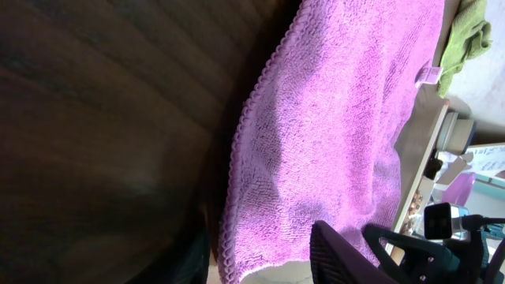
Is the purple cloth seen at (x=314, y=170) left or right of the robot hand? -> right
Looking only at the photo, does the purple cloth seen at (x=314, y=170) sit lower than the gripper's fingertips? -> no
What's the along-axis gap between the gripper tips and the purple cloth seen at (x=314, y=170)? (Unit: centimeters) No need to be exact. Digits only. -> 5
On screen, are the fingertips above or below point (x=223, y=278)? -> above
